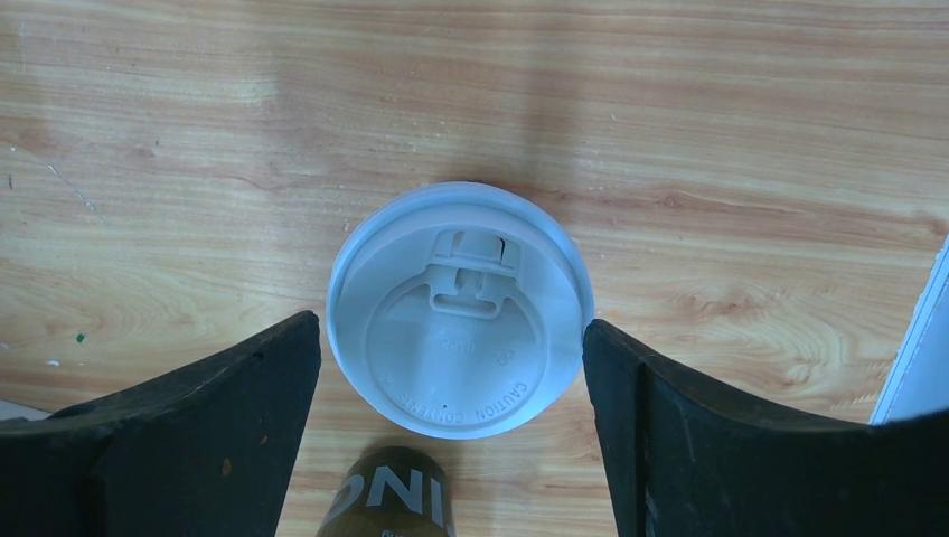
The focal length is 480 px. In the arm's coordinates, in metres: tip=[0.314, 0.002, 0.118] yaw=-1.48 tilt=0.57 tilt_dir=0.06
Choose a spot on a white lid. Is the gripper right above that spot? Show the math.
White lid: at (459, 295)
Spot straight below the gripper: (450, 320)
Offset right in the image ≈ 0.003 m
Offset up in the image ≈ 0.009 m
Image right, in the arm's axes = (cos(yaw), sin(yaw)) = (cos(-1.48), sin(-1.48)) = (0.091, -0.996)
Image up, in the arm's axes = (-sin(yaw), cos(yaw)) = (0.996, 0.091)
Move = offset right × image right + offset up × image up = 0.003 × (0.091, -0.996) + 0.009 × (0.996, 0.091) = (0.009, -0.002) m
Target = tip + move = (0.314, 0.002) + (0.009, -0.002) = (0.323, 0.000) m
Length of the move = √(0.009² + (-0.002)²) = 0.009 m
Lined up (within 0.02 m)? 0.009 < 0.02, so yes
